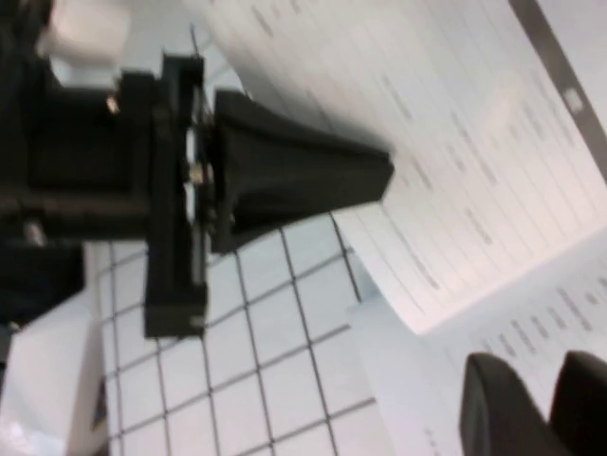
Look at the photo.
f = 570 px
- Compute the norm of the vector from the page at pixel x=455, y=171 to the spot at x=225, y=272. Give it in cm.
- 22.3 cm
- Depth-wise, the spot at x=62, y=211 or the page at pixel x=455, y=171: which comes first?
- the spot at x=62, y=211
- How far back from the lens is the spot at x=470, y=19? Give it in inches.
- 9.0 in
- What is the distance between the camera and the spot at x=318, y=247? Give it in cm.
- 39.5 cm
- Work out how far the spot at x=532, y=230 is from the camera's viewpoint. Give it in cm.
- 26.8 cm
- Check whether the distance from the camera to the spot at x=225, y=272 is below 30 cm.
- no
